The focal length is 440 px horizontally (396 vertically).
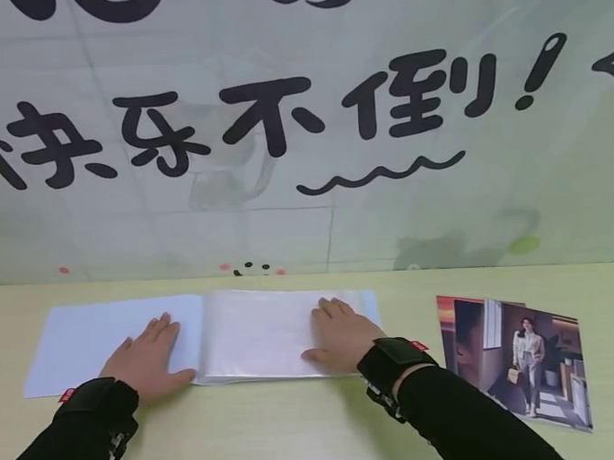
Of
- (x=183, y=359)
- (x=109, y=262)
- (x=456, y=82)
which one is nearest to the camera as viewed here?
(x=456, y=82)

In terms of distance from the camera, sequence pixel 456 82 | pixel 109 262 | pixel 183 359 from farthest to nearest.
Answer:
pixel 109 262 → pixel 183 359 → pixel 456 82

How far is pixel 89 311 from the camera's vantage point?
0.596m

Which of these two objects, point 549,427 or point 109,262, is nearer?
point 549,427

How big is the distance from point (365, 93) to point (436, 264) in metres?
0.345

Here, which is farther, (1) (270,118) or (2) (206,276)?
(2) (206,276)

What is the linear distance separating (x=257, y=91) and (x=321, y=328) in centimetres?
31.7

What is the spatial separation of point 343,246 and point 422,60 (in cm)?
29.6

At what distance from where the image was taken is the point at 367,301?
64.8 centimetres

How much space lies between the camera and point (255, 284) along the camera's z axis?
2.159 ft

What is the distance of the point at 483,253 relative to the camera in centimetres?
68.6

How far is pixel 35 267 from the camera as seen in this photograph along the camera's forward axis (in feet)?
2.029

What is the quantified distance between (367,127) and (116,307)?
0.426 meters

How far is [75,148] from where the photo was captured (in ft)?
1.601

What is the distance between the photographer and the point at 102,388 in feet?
1.377

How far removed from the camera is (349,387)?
55.3cm

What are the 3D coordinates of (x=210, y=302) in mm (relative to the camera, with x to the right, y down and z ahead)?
(-137, 113, 619)

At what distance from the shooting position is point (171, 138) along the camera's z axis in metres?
0.490

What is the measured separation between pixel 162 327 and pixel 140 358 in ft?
0.258

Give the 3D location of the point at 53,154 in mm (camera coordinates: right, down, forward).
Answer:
(-282, -93, 489)

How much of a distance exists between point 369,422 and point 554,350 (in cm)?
28.3

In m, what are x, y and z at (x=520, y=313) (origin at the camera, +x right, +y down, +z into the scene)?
(0.310, 0.135, 0.653)

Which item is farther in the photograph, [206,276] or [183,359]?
[206,276]
